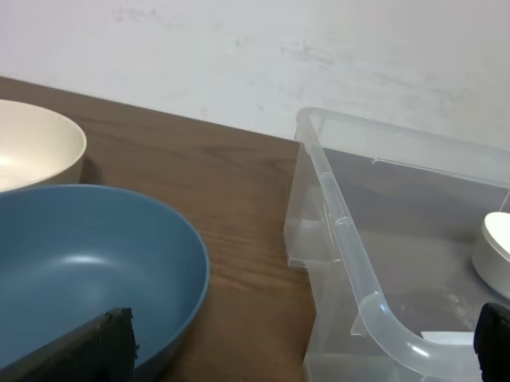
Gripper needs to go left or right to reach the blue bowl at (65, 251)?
left
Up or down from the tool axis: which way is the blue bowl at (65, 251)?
down
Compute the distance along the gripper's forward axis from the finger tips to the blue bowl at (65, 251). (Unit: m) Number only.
0.158
